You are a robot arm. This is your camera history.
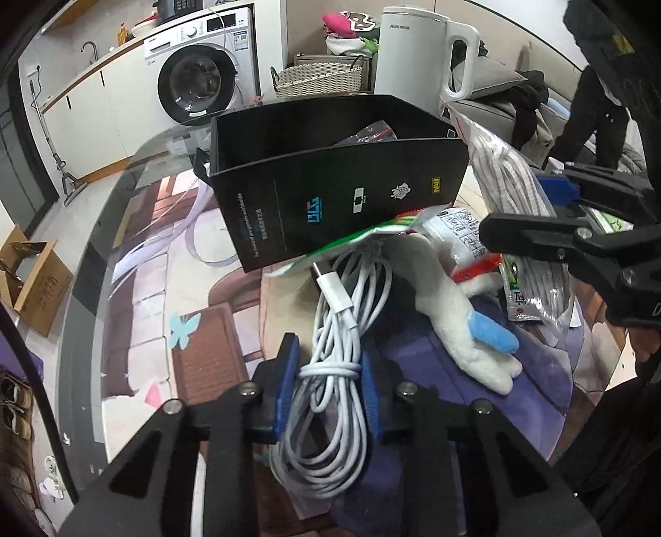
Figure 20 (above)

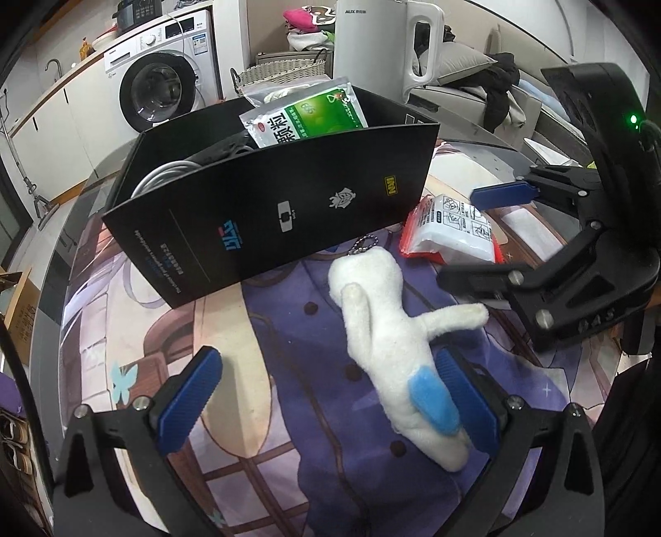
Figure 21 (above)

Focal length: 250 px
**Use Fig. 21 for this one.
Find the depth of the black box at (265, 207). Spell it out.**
eleven centimetres

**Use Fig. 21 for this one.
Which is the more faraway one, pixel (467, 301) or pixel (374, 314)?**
pixel (467, 301)

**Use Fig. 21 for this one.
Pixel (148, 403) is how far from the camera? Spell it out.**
six centimetres

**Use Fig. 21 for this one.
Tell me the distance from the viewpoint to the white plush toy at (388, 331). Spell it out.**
ten centimetres

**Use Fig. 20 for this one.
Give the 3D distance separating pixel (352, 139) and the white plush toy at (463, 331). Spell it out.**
twenty-one centimetres

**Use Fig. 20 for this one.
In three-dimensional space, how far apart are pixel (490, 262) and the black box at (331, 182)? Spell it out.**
twelve centimetres

